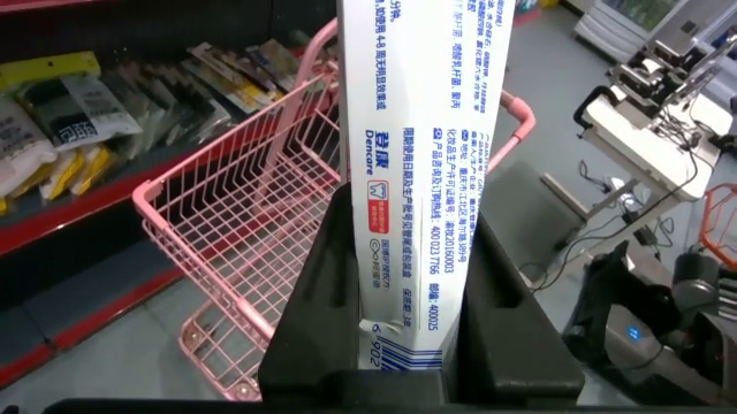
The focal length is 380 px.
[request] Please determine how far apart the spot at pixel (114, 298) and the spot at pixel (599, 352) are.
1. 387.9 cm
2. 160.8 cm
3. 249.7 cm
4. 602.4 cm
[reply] 2
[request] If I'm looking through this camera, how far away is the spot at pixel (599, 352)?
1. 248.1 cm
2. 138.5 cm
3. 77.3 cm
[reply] 2
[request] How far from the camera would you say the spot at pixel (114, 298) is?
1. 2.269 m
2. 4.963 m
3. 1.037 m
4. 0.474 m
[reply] 3
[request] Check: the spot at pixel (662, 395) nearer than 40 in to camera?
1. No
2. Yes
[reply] 1
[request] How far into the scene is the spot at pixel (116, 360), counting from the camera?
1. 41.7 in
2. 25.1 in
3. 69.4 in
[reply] 1
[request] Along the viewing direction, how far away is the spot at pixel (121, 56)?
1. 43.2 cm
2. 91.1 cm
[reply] 2
